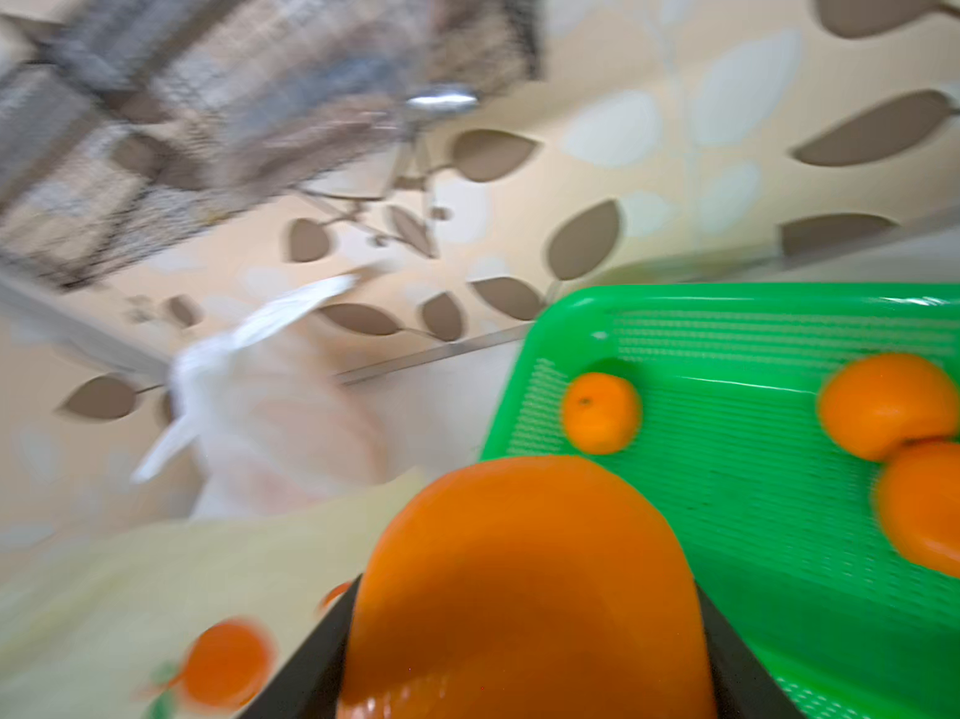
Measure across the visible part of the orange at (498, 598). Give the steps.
Actual span ≈ 6.1 cm
Edge pixels: (356, 598), (697, 598)
Apparent span = 697 − 356 = 341 px
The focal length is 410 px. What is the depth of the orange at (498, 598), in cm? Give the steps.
Distance = focal length × actual span ÷ apparent span = 410 × 6.1 ÷ 341 = 7.3 cm
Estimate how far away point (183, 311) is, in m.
0.587
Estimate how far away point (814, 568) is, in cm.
29.6
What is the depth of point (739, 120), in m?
0.342
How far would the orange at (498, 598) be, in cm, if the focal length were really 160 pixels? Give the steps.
Distance = focal length × actual span ÷ apparent span = 160 × 6.1 ÷ 341 = 2.9 cm
